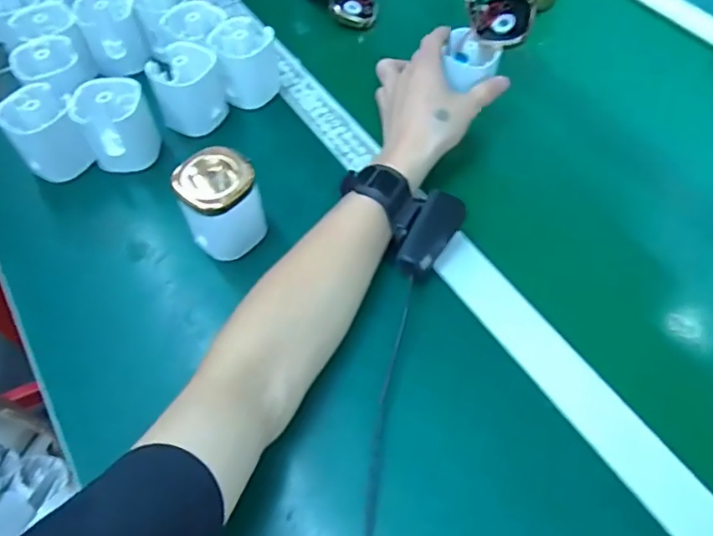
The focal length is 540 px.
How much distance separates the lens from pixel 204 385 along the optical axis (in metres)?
0.310

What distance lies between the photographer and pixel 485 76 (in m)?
0.497

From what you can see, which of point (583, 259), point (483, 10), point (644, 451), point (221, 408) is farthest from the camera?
point (583, 259)

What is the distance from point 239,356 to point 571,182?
41.3cm

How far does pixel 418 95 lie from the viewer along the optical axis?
45.9 centimetres

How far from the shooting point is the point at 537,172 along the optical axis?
0.576 m

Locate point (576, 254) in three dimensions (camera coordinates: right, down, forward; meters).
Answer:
(0.227, -0.015, 0.559)

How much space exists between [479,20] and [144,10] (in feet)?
1.079

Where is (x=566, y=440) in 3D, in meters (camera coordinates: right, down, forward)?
(0.145, 0.118, 0.376)

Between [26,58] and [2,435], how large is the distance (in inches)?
18.17

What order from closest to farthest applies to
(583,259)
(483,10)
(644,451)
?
1. (644,451)
2. (483,10)
3. (583,259)

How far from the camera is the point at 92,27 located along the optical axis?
1.719 feet

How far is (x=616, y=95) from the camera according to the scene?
58.9cm

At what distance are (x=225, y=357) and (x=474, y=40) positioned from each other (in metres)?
0.372

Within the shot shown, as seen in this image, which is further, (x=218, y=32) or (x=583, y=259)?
(x=583, y=259)

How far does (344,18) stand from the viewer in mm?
618

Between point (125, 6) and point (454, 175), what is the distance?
14.68 inches

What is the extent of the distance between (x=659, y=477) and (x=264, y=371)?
0.881ft

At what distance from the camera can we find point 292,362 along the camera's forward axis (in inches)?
13.50

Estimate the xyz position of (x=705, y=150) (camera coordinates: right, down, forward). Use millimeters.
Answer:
(353, -119, 545)

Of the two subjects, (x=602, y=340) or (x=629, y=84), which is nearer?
(x=602, y=340)

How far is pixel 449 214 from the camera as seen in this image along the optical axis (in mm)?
424

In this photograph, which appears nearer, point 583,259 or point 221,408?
point 221,408
